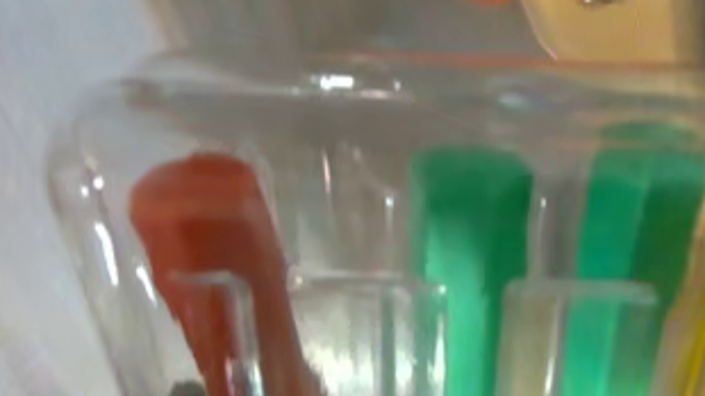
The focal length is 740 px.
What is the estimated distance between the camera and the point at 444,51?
0.665 ft

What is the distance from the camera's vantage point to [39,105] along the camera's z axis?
229 mm

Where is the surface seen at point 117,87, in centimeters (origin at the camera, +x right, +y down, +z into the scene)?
(-6.5, -3.2, 22.2)

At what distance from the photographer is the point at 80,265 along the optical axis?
24.4 cm

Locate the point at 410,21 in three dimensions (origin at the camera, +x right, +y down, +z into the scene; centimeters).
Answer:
(1.6, -4.9, 20.1)

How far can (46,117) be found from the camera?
0.756 ft

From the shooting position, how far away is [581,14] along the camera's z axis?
0.604 ft

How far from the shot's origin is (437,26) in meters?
0.201

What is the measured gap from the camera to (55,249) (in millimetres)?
247

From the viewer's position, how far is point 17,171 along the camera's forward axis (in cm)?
23.9

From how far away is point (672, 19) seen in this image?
7.17 inches
